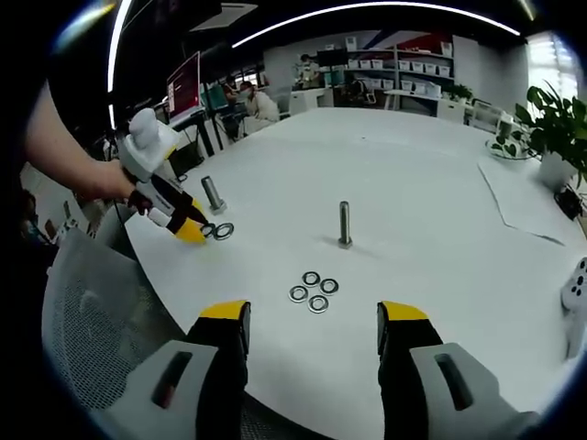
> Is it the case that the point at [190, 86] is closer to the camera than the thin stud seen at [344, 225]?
No.
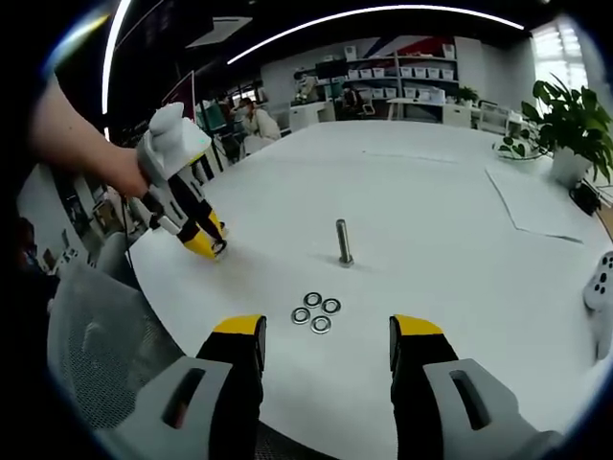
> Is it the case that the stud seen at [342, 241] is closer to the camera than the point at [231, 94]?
Yes.
